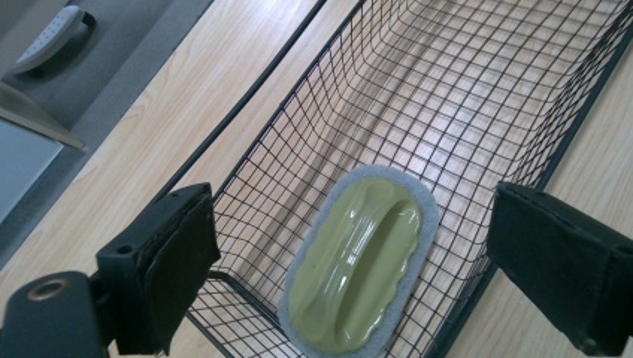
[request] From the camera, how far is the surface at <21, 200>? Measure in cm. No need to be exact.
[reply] around 115 centimetres
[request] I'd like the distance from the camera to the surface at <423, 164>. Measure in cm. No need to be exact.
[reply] around 24 centimetres
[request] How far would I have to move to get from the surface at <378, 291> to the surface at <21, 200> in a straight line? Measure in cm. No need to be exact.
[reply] around 145 centimetres
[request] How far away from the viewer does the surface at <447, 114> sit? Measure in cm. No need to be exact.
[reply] around 25 centimetres
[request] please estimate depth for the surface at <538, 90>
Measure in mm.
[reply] around 237 millimetres
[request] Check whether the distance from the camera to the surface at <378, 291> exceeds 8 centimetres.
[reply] yep
